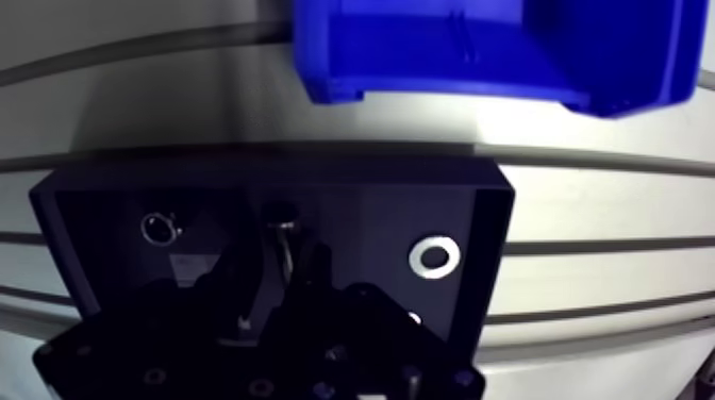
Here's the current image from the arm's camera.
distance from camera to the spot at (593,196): 17.7 cm
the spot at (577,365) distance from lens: 22.6 cm
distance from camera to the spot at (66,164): 17.3 cm
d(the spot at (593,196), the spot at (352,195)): 12.0 cm
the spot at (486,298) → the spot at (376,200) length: 6.4 cm
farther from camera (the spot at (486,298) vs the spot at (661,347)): the spot at (661,347)
